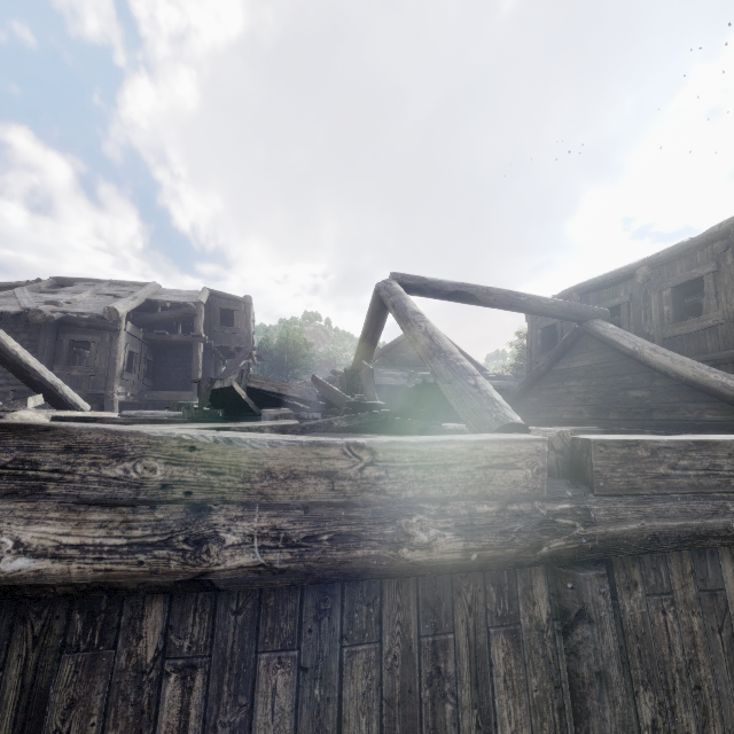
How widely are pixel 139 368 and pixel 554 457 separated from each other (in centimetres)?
1807

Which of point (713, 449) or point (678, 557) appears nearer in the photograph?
point (678, 557)

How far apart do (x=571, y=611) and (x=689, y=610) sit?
3.40ft

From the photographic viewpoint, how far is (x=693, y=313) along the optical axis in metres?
12.9

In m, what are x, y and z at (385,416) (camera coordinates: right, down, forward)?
(0.23, 0.60, 4.43)

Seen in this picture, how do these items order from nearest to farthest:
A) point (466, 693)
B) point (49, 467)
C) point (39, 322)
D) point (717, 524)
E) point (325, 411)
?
point (49, 467)
point (466, 693)
point (717, 524)
point (325, 411)
point (39, 322)

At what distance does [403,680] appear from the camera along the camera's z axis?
2168mm

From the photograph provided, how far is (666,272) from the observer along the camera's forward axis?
9234 millimetres

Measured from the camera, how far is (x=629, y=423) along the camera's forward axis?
23.1 ft

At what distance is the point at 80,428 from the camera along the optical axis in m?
2.03

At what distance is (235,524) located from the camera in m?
2.05

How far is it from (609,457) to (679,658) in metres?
1.43

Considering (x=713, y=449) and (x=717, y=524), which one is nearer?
(x=717, y=524)

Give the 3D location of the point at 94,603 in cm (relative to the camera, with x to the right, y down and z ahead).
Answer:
(-142, 123, 191)

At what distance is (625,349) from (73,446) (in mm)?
8466

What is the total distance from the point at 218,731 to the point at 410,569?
128 centimetres

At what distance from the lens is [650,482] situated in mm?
2775

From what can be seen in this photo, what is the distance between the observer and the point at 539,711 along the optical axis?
7.48 ft

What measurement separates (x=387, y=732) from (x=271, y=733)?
0.65 m

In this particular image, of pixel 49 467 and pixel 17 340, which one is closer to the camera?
pixel 49 467

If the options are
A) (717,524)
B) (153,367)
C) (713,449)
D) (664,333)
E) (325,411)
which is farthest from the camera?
(153,367)

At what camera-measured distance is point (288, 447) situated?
88.1 inches

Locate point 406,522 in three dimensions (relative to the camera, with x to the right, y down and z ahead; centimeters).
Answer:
(24, 95, 225)
